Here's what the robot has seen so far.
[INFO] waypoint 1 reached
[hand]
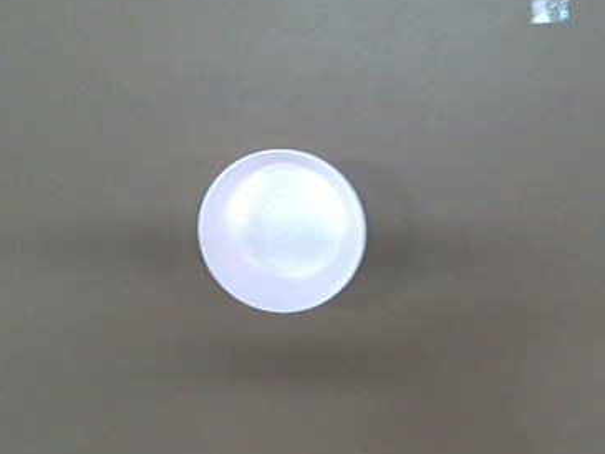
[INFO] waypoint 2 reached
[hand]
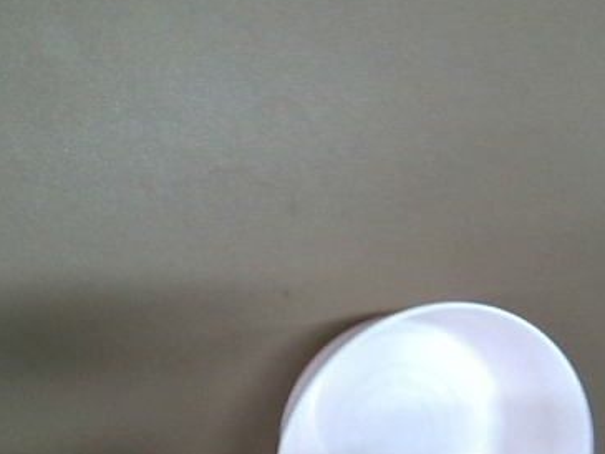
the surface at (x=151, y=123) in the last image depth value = 22.9 cm
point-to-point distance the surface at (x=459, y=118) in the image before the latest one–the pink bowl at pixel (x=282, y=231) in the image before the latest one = 16.1 cm
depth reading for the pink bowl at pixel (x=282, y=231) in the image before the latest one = 51.1 cm
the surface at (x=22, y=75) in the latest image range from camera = 22.0 cm
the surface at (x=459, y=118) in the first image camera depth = 49.0 cm
